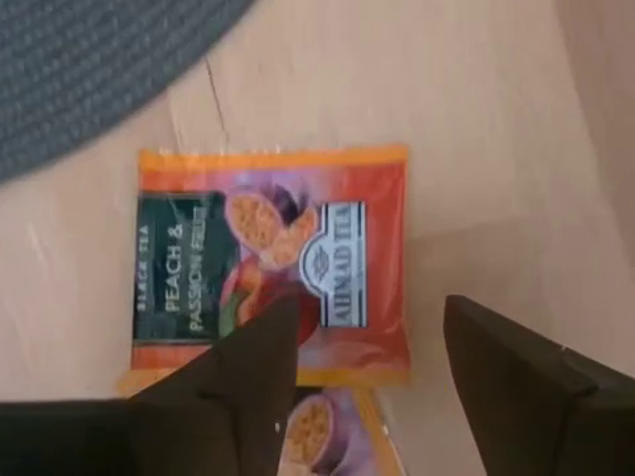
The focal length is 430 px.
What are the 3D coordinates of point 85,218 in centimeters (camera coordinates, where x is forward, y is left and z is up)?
(13.2, 7.0, 0.6)

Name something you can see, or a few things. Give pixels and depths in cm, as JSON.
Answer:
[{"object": "orange packet", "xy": [269, 265], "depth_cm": 12.0}]

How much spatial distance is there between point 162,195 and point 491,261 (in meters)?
0.095

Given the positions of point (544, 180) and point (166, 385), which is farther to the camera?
point (544, 180)

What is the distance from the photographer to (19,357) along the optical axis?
0.446ft

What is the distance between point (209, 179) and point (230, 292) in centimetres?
3.3

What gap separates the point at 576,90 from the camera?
113mm

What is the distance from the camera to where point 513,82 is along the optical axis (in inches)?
4.53

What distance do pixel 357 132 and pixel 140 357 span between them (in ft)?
0.291

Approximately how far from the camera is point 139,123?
5.10 inches

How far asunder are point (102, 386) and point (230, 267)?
5.6cm

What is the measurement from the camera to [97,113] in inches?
5.09

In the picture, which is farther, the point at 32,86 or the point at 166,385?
the point at 32,86

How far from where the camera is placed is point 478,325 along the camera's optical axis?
85mm

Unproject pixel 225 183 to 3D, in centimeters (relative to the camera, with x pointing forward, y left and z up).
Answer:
(12.3, 2.6, 1.6)

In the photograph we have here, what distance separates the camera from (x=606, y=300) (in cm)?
11.2

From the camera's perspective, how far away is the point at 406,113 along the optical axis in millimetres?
119

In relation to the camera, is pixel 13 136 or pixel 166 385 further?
pixel 13 136
